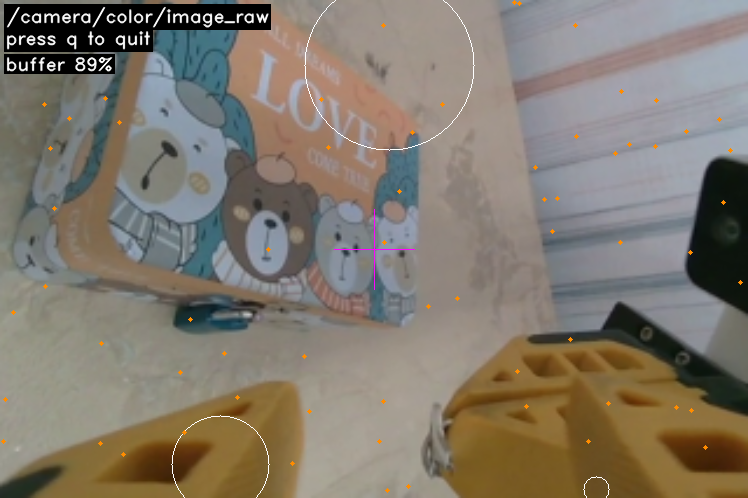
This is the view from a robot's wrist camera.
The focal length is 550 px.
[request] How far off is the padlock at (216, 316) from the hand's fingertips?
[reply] approximately 18.4 centimeters
